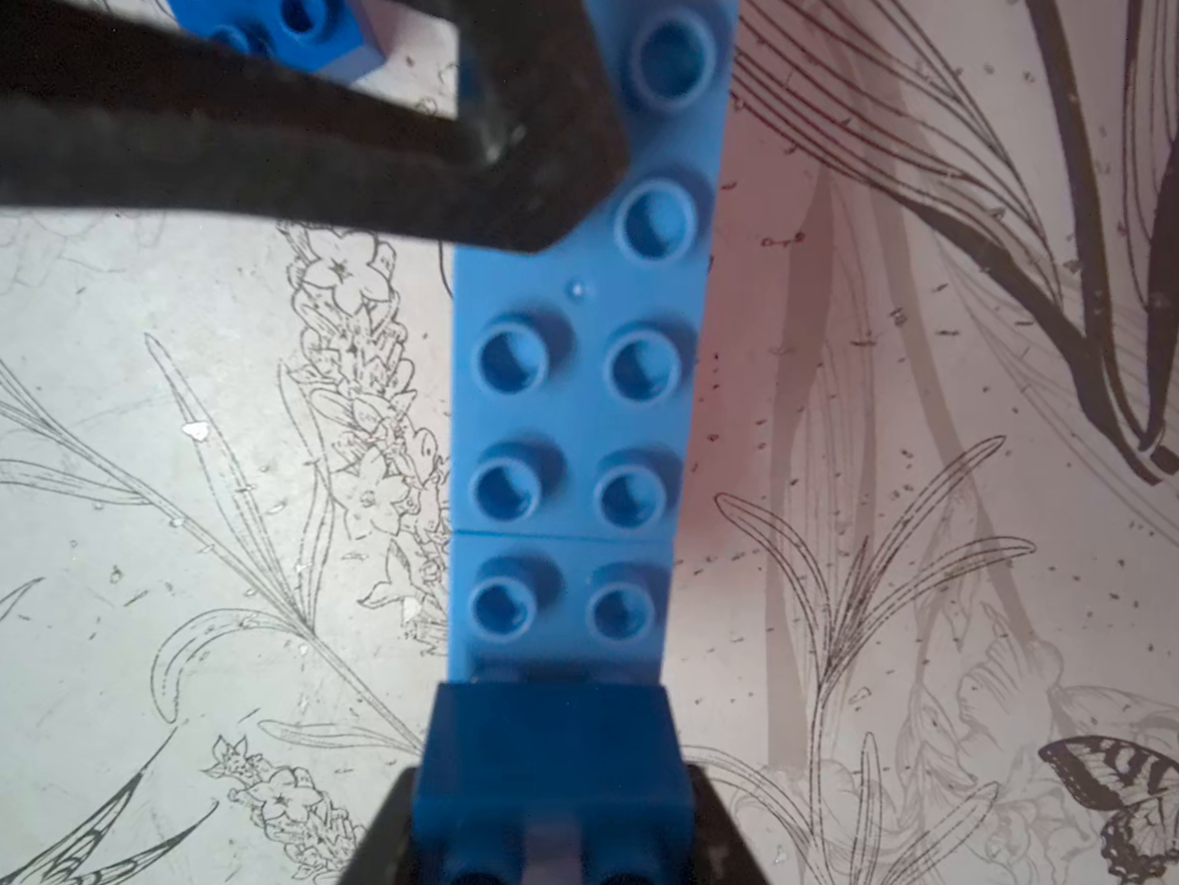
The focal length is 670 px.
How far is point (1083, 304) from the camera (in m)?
0.161
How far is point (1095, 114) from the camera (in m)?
0.150
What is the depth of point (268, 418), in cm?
16.9
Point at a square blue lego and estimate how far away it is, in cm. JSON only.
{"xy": [250, 0], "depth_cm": 12.7}
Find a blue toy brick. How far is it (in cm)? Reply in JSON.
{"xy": [556, 787], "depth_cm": 7.6}
